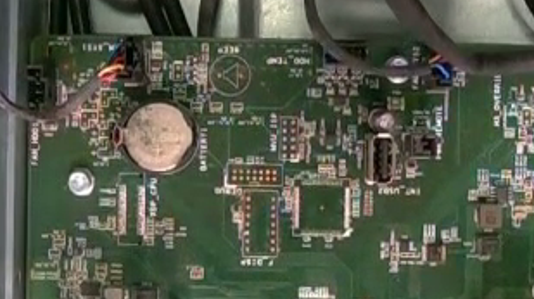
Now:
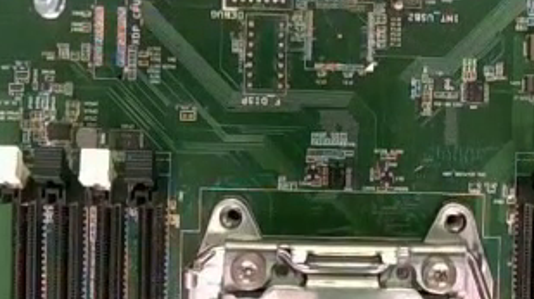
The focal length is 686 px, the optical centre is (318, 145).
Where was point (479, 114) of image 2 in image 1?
[438, 271]
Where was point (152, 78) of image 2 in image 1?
[167, 244]
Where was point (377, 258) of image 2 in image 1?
out of view
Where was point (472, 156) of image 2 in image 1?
out of view
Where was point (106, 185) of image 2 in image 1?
out of view
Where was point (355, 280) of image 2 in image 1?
out of view
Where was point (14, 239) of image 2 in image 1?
out of view
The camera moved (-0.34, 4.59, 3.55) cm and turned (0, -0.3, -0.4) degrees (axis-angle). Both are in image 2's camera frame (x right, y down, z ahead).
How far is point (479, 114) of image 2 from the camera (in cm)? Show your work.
Match in image 1: (438, 271)
Lens distortion: small
With the camera's turn undone = (438, 271) rotated by (0, 0.3, 0.4) degrees = (441, 272)
Disparity in y = 272 − 114 = 158 px
Pixels from centre = 272 − 145 = 127 px
Depth = (focal length × move down − pixels from centre × move ahead) / disparity = (686 × 4.59 − 127 × 3.55) / 158 = (3148.74 − 450.85) / 158 = 2697.89 / 158 = 17.1 cm
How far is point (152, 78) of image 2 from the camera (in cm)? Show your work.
Match in image 1: (167, 244)
Lens distortion: small
With the camera's turn undone = (167, 244) rotated by (0, 0.3, 0.4) degrees = (170, 243)
Disparity in y = 243 − 78 = 165 px
Pixels from centre = 243 − 145 = 98 px
Depth = (focal length × move down − pixels from centre × move ahead) / disparity = (686 × 4.59 − 98 × 3.55) / 165 = (3148.74 − 347.9) / 165 = 2800.84 / 165 = 17.0 cm
